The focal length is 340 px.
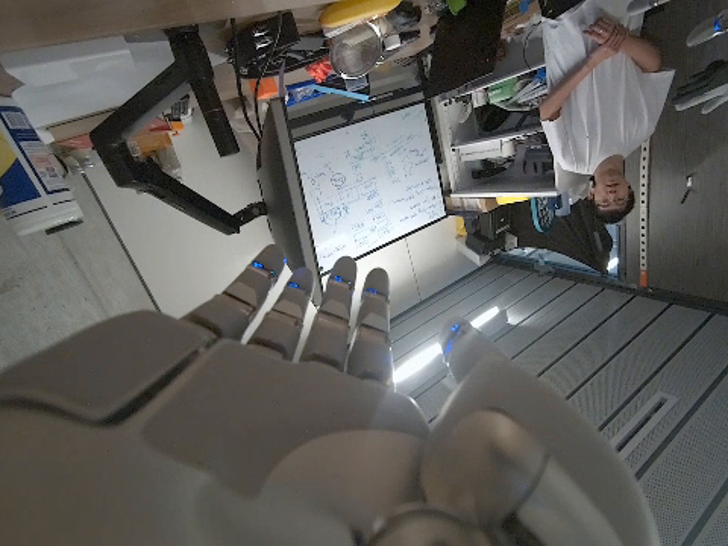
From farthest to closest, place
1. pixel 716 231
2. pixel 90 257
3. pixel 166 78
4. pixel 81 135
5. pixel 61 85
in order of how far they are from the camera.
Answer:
pixel 716 231, pixel 90 257, pixel 81 135, pixel 61 85, pixel 166 78

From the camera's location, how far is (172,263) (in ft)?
6.99

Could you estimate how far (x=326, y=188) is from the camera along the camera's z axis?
214.2cm

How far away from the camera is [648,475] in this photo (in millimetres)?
1242

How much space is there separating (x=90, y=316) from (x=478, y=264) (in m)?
2.55

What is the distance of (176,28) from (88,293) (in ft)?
3.73

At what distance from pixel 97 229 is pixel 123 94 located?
1232 millimetres

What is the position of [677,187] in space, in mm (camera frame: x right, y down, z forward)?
(1766, -446, 1787)

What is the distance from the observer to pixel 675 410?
142.0cm

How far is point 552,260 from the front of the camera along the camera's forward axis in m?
2.74

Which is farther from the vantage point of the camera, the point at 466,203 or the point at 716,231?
the point at 466,203

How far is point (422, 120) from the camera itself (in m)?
2.35

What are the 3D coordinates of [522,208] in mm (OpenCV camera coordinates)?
(1234, -460, 2534)

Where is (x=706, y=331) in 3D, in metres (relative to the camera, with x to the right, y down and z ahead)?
(1.888, 0.298, 1.722)

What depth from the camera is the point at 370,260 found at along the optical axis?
2601 mm

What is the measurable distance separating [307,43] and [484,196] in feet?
6.18

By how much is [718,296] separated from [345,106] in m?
2.41

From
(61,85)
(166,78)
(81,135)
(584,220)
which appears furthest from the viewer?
(584,220)

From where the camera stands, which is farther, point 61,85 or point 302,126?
point 302,126

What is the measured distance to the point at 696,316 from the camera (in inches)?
72.31

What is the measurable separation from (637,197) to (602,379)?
1105mm

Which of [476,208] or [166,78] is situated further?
[476,208]

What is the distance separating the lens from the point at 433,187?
2490 millimetres
